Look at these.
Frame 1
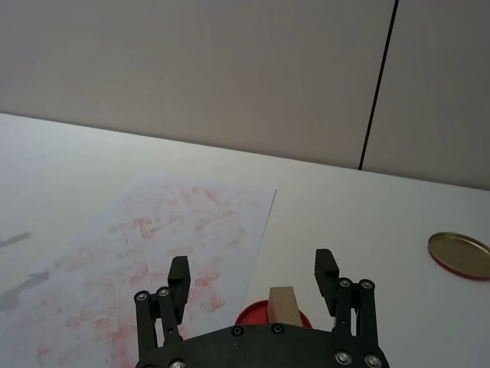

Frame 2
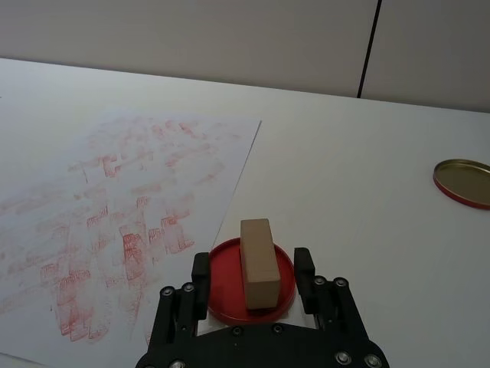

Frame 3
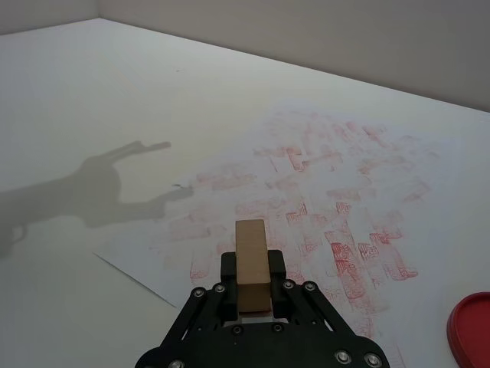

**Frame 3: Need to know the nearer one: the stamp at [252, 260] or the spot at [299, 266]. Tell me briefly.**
The stamp at [252, 260].

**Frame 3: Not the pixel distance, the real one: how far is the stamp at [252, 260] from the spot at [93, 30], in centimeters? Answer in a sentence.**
My estimate is 70.3 cm.

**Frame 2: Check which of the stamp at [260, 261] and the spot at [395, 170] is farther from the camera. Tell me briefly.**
The spot at [395, 170].

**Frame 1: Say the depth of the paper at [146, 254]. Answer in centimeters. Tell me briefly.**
Close to 32.2 cm.

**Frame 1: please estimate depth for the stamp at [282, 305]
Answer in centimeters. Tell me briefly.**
Approximately 21.7 cm.

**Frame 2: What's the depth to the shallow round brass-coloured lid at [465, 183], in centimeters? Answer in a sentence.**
That's 27.6 cm.

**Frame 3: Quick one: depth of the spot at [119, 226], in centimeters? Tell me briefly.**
Approximately 22.6 cm.

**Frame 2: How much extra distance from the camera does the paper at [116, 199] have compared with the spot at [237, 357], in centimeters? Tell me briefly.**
Estimated 17.6 cm.

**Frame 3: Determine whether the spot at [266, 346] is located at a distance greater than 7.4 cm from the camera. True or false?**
true

